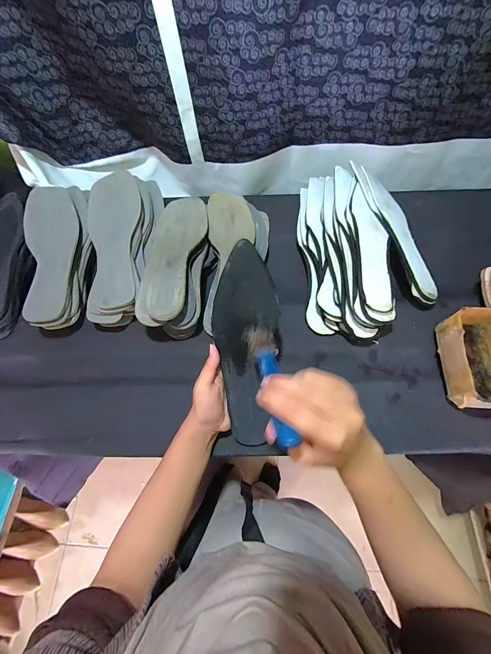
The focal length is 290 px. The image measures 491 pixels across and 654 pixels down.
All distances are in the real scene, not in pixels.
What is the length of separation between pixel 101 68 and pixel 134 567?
76.1 cm

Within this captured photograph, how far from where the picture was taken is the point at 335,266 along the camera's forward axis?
17.65 inches

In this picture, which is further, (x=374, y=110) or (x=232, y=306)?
(x=374, y=110)

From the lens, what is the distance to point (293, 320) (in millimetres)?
466

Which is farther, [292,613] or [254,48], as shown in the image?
[254,48]

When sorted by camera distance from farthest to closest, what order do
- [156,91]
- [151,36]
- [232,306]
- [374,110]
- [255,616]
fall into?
[374,110] → [156,91] → [151,36] → [232,306] → [255,616]

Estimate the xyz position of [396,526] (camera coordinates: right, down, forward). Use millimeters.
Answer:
(143, 189, 271)

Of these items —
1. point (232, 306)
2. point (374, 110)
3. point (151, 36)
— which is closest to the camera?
point (232, 306)

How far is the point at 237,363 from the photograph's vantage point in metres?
0.361

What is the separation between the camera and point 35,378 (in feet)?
1.523

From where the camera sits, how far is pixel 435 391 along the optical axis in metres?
0.415

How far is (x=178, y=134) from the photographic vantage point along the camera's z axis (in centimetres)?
60.4

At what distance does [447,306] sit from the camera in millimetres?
471

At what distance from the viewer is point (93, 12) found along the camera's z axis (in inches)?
17.09

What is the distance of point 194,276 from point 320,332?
0.710 feet

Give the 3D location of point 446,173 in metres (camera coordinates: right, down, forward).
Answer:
(0.523, -0.398, 0.745)

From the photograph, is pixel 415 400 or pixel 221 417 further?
pixel 415 400

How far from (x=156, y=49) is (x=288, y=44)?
0.226 meters

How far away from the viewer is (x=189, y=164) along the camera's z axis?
0.670m

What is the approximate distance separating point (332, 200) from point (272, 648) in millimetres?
530

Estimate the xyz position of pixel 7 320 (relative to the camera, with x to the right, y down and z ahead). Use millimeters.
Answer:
(-383, -10, 462)

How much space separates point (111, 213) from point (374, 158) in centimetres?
65.5

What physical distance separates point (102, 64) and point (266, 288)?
1.702ft
